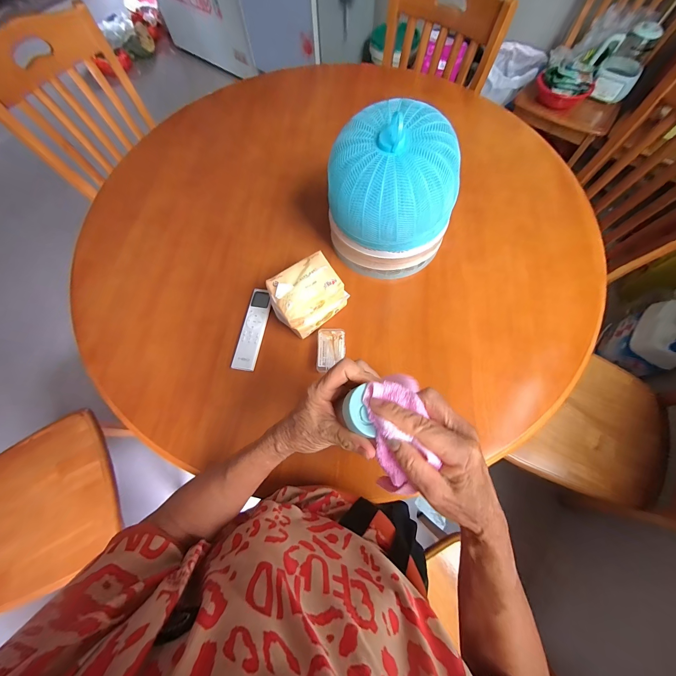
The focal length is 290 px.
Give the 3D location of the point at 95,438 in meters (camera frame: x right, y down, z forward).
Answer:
(-0.706, 0.293, 0.841)

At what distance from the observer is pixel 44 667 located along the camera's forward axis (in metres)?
0.163

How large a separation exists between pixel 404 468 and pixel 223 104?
3.560 feet

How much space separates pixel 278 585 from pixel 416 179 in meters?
0.526

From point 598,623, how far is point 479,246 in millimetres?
1393

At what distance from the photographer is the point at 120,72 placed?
981 millimetres

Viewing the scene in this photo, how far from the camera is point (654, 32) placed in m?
1.107

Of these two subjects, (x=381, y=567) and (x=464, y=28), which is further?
(x=464, y=28)

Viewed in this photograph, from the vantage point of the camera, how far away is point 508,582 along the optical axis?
0.782ft

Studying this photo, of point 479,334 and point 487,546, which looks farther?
point 479,334

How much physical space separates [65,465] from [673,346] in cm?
187.6

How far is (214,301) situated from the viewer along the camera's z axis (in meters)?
0.624

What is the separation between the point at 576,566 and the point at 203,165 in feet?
5.987

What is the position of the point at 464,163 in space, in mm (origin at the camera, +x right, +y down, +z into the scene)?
(334, -460, 763)

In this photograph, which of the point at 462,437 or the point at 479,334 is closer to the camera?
the point at 462,437

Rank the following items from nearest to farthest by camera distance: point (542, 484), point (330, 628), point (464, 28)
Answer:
point (330, 628)
point (464, 28)
point (542, 484)

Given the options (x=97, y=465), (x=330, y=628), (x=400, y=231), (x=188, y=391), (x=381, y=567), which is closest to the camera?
(x=330, y=628)

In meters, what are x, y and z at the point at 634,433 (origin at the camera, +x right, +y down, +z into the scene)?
(0.834, 0.269, 0.813)

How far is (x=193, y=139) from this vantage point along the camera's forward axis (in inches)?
32.25

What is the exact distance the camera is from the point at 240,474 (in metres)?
0.306

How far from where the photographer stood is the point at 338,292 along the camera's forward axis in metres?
0.535

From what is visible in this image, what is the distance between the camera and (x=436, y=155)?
1.497 ft

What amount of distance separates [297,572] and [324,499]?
15.7cm
